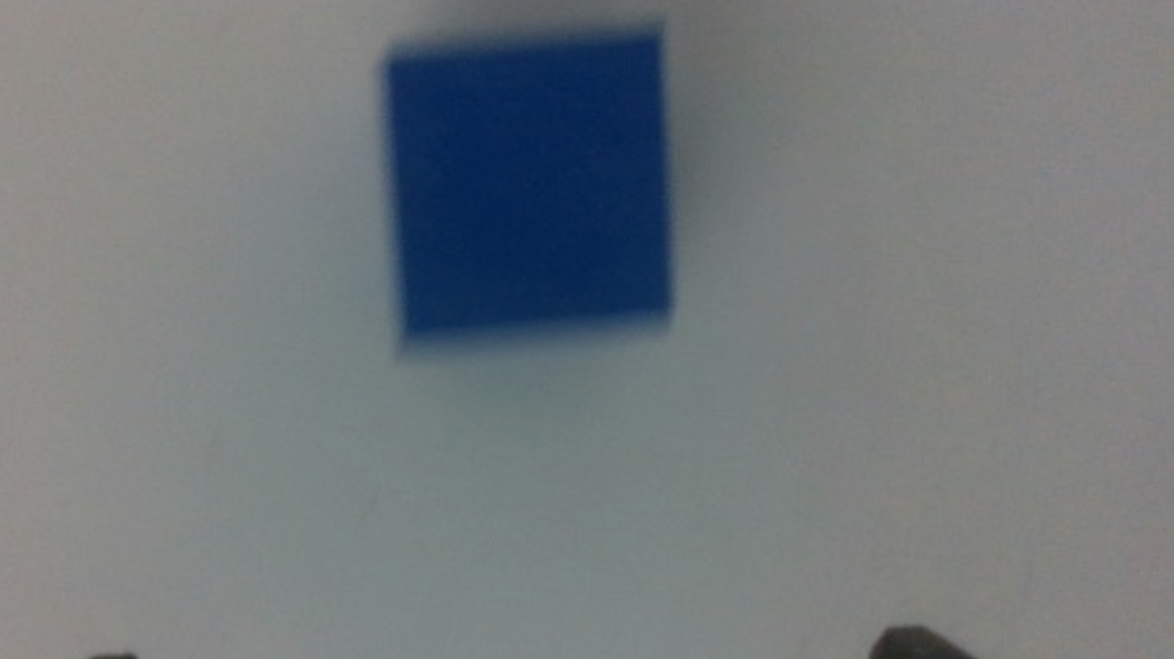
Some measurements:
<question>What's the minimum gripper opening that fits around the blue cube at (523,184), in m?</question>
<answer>0.047 meters.</answer>
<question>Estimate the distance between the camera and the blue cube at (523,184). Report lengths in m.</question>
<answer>0.198 meters.</answer>
